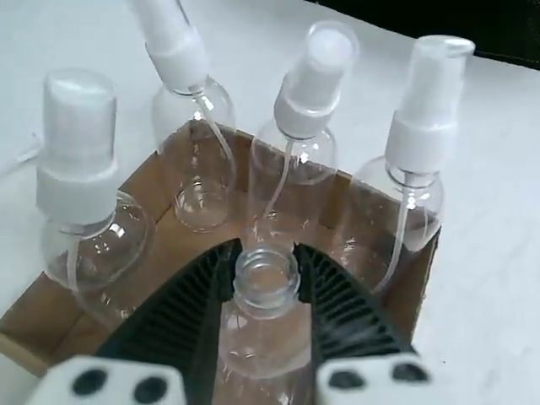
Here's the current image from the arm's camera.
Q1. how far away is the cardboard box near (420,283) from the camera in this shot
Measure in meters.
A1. 0.183 m

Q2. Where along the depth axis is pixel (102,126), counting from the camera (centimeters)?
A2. 10.5 cm

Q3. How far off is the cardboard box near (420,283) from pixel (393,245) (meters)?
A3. 0.027 m

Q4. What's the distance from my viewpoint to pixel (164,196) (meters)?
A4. 0.241 m

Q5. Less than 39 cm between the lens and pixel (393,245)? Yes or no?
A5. yes

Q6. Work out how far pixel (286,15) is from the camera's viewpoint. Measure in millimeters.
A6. 399 mm

